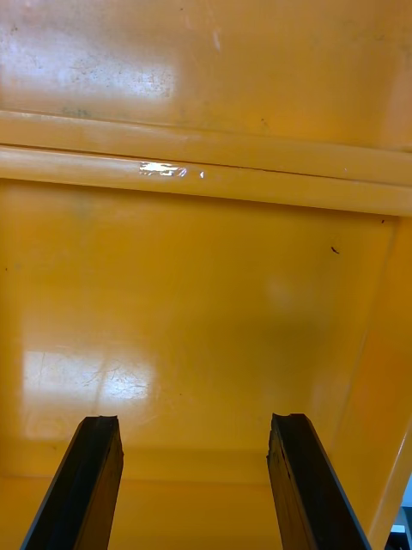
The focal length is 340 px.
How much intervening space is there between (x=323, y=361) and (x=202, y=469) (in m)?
0.15

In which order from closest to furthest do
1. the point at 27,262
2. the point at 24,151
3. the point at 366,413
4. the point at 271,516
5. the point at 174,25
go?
the point at 24,151 < the point at 174,25 < the point at 27,262 < the point at 366,413 < the point at 271,516

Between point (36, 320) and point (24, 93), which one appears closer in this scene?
point (24, 93)

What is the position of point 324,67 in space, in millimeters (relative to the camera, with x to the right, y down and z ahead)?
(79, -125, 209)

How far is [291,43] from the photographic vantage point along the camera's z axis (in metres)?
0.20

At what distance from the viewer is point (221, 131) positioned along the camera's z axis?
219 mm

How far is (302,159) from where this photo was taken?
0.16 m

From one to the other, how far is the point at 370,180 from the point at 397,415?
16.4 cm

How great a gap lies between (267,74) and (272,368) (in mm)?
215

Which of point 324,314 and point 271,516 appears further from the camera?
point 271,516

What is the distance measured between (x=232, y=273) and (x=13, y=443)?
9.59 inches

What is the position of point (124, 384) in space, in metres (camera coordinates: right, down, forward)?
(-0.060, 0.097, 0.276)

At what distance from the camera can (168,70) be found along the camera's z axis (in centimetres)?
20.7

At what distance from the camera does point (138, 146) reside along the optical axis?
15.9 centimetres

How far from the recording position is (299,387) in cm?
28.3

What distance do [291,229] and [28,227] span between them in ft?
0.60

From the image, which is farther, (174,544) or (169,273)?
(174,544)

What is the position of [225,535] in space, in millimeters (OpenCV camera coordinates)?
(23, 229, 284)

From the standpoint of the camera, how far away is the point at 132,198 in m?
0.23

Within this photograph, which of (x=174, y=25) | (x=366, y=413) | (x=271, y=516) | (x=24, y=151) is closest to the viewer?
(x=24, y=151)

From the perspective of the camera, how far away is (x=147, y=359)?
0.883ft

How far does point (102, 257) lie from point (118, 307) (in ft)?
0.13

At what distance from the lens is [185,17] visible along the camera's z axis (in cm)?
19.8
